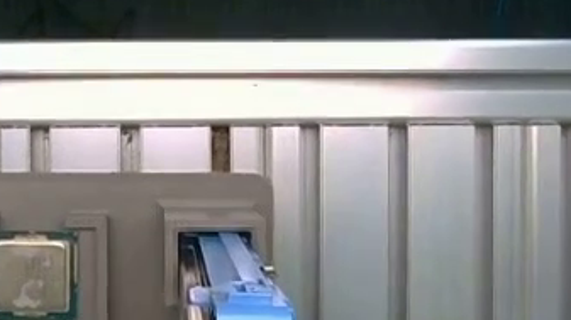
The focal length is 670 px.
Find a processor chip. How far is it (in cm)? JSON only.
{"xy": [31, 266], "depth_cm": 27.3}
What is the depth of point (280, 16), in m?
1.119
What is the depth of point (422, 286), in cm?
29.9
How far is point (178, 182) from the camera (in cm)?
28.9
